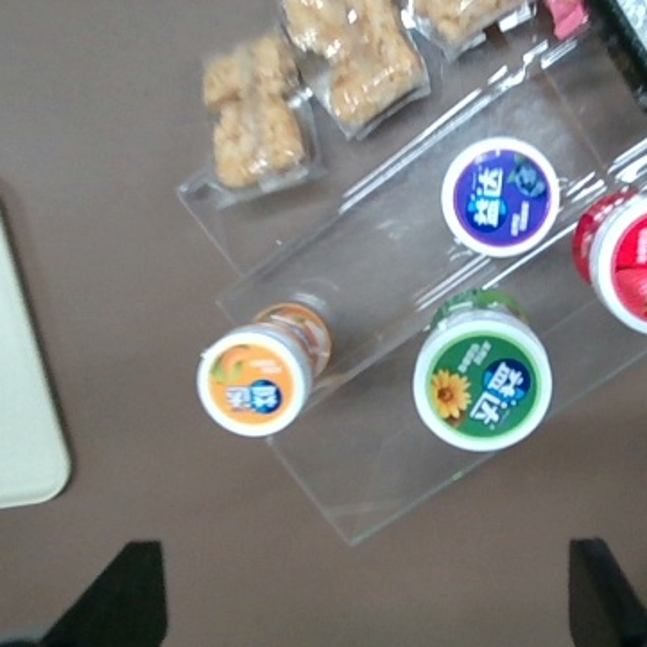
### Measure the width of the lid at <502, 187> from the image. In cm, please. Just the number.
5.3

